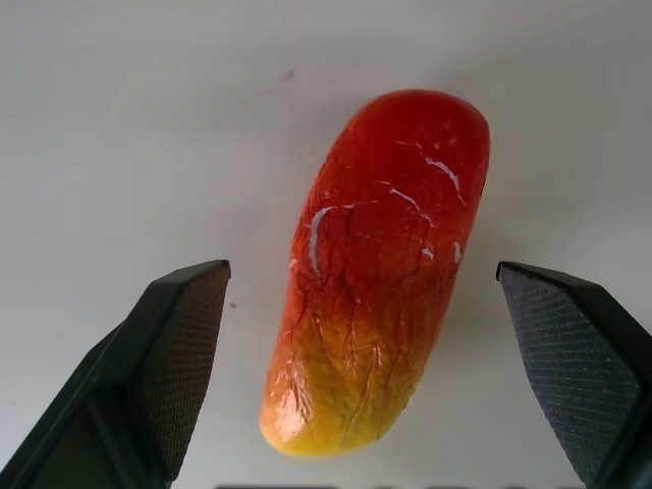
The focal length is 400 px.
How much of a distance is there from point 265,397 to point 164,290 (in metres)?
0.052

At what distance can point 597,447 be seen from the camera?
0.066m

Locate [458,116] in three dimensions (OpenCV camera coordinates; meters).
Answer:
(0.034, -0.033, 0.103)

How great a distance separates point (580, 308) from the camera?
7.1 cm

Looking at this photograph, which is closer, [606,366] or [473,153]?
[606,366]

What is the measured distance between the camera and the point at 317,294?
0.329 feet

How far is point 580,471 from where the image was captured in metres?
0.069

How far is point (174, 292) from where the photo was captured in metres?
0.074

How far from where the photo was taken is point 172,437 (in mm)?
68

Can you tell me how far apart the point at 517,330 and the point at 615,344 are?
3.2cm

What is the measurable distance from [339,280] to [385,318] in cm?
1.4

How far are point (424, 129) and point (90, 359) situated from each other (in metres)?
0.088

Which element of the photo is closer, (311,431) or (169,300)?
(169,300)

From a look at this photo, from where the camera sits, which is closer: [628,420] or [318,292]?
[628,420]

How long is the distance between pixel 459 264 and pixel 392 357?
0.030 metres

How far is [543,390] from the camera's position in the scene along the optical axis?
0.274 ft

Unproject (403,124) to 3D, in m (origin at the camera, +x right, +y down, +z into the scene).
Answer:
(0.020, -0.031, 0.103)

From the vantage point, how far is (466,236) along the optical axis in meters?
0.104

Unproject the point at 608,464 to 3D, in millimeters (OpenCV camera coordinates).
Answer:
(45, 35, 63)

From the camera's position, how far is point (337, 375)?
10.0 cm

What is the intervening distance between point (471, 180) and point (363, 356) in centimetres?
5.2
